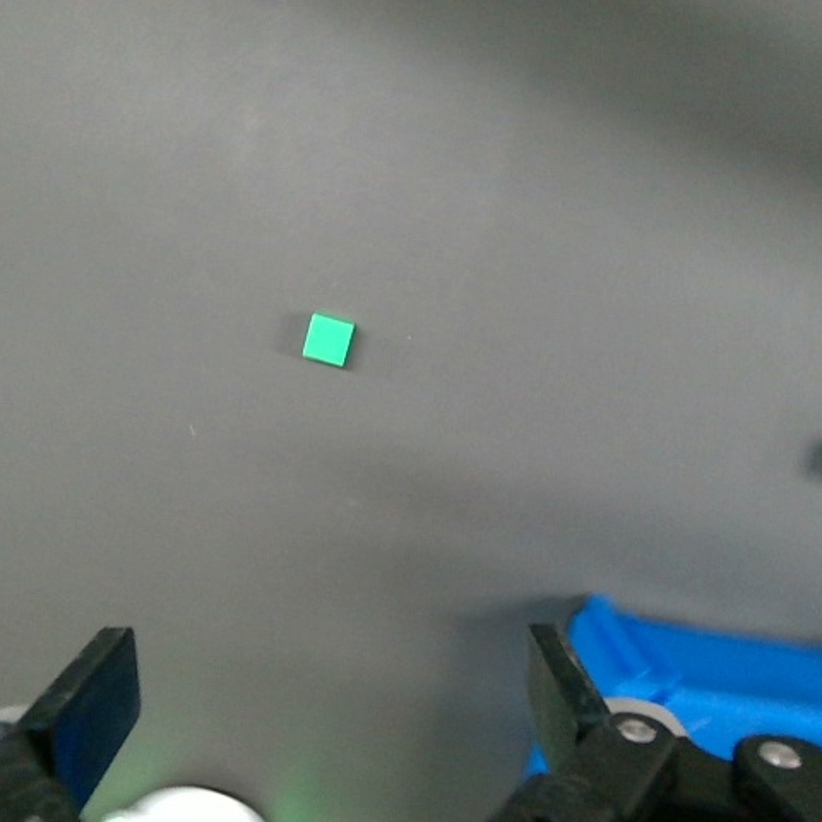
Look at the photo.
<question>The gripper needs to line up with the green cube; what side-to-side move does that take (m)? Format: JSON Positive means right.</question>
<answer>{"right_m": -0.030}</answer>
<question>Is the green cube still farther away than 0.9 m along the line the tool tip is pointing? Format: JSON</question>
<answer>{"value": false}</answer>
